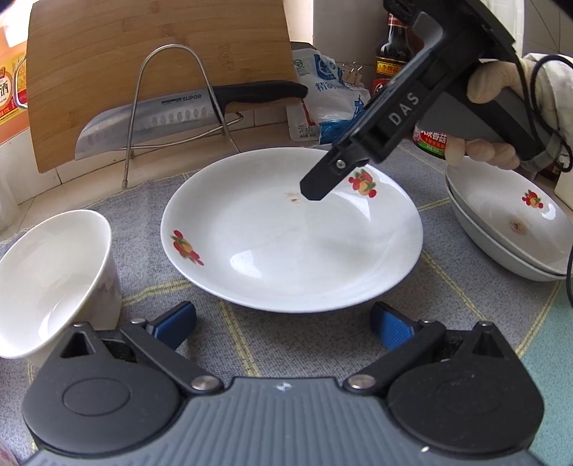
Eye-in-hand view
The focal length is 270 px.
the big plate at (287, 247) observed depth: 189 mm
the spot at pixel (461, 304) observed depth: 151 mm
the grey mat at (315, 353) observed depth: 133 mm
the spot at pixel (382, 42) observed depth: 308 mm
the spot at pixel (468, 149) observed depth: 158 mm
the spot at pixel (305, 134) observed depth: 361 mm
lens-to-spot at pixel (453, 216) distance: 226 mm
